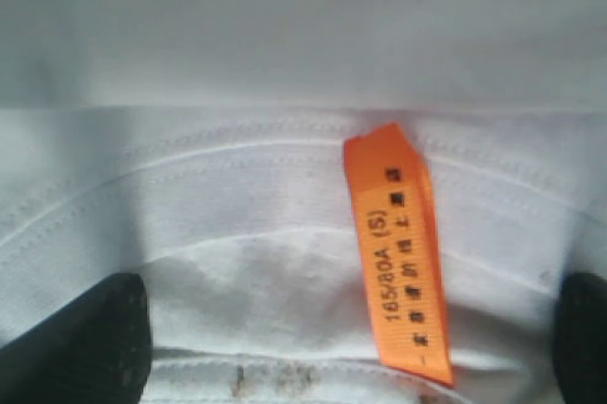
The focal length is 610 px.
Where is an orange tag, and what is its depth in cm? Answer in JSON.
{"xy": [397, 250], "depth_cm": 10.6}
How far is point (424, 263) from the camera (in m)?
0.11
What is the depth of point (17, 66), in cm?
11.5
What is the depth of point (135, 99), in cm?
11.5
